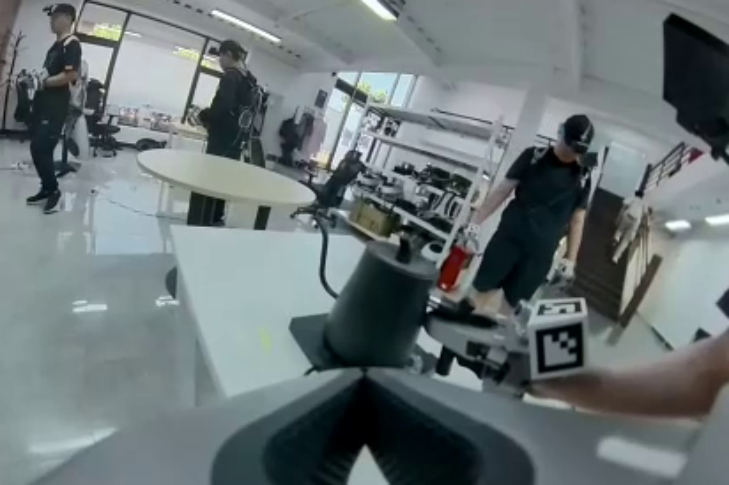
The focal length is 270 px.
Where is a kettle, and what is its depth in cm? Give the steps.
Pixel: (376, 321)
Endpoints: (344, 290), (423, 316)
Span in the image = √((423 − 344)² + (316 − 290)²) = 83 px
Real span ≈ 10.5 cm
Distance from the camera = focal length × real span / span in the image = 270 × 10.5 / 83 = 34.2 cm
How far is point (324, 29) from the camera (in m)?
3.543
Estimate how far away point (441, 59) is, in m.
3.278
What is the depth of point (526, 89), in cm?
264.1
